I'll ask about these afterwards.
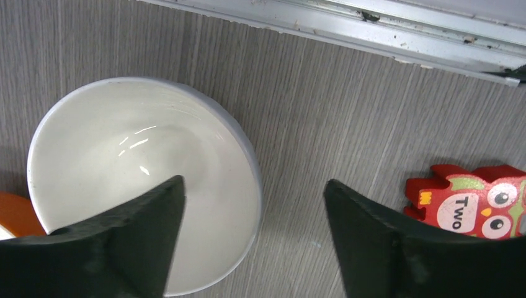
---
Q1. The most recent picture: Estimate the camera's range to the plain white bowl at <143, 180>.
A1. 0.181 m.

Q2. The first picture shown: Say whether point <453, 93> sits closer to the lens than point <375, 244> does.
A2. Nope.

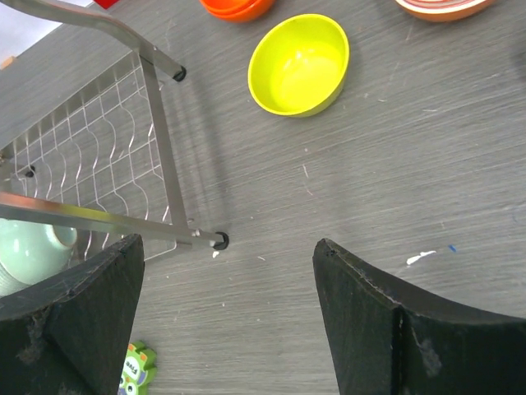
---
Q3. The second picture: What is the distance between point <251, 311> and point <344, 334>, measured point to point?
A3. 0.322 m.

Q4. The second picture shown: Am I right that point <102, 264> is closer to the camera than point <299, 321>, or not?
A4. Yep.

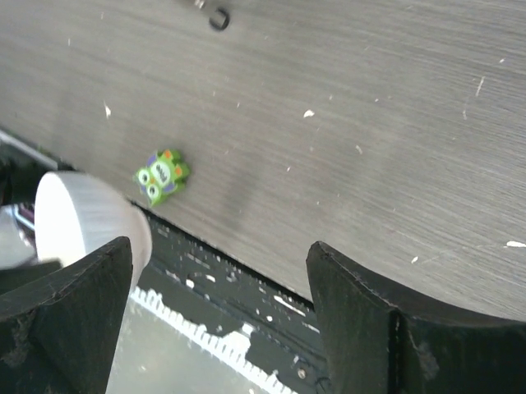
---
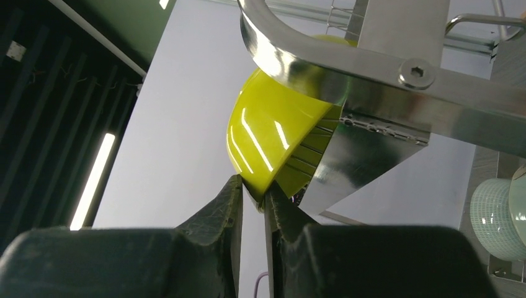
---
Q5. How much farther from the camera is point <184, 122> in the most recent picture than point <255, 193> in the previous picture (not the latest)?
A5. 0.365 m.

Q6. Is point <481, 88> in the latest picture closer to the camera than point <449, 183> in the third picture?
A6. Yep.

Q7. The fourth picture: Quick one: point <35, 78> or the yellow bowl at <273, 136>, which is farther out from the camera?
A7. Point <35, 78>.

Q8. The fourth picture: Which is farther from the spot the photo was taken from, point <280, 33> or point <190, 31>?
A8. Point <190, 31>.

